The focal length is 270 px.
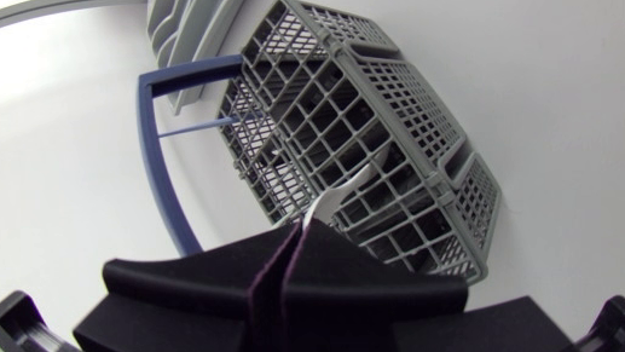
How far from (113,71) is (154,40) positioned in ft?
1.253

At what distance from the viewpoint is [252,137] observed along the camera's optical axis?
216mm

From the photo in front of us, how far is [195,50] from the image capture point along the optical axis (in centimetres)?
45.8

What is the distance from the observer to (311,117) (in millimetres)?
170

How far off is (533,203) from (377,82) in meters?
0.179

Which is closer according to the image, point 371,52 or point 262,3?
point 371,52

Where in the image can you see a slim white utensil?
(336,195)

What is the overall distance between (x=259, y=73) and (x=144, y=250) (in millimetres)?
547

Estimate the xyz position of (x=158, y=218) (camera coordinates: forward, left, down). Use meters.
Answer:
(0.590, 0.374, 0.109)

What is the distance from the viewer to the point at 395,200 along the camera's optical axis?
0.481ft

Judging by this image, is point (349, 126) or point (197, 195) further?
point (197, 195)

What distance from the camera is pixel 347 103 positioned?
0.519ft

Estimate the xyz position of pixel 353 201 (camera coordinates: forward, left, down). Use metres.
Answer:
(0.167, -0.025, 0.016)

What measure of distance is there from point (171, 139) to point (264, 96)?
0.626 m

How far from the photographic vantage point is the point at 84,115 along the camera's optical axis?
0.582 metres

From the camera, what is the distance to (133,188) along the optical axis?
0.588 metres

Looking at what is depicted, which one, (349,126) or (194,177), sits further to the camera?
(194,177)

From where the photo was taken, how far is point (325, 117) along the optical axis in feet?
0.574
